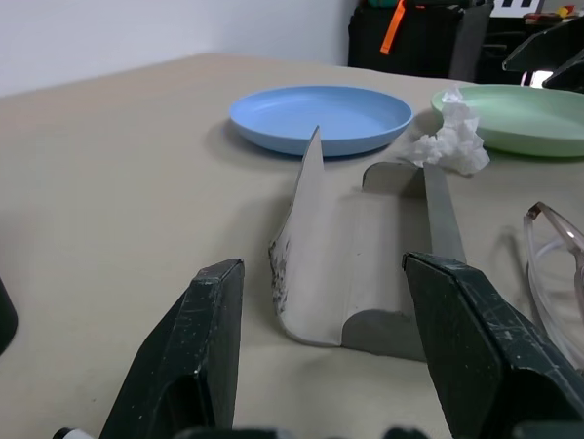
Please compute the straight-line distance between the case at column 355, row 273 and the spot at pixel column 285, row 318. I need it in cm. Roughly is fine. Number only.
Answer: 5
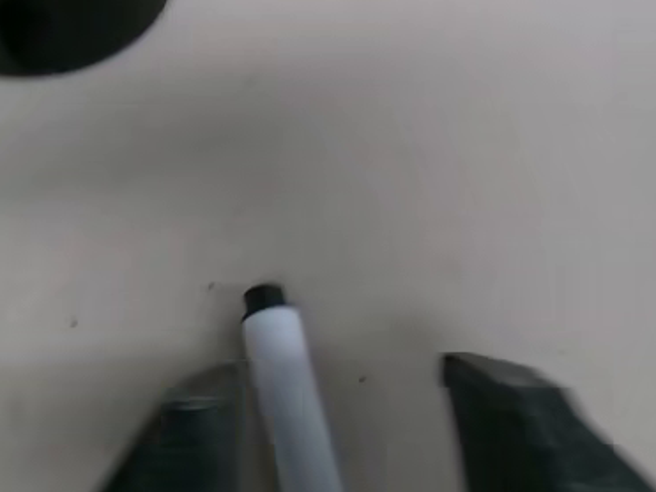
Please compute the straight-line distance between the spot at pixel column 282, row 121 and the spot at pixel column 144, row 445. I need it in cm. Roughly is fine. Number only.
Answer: 8
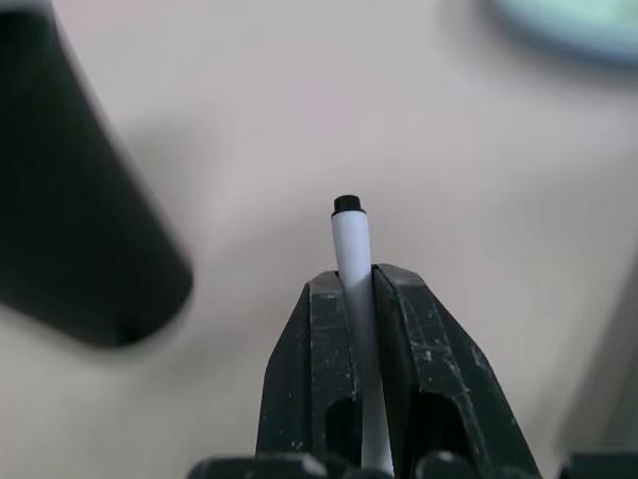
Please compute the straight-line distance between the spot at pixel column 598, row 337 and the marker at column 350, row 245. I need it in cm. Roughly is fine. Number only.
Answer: 11
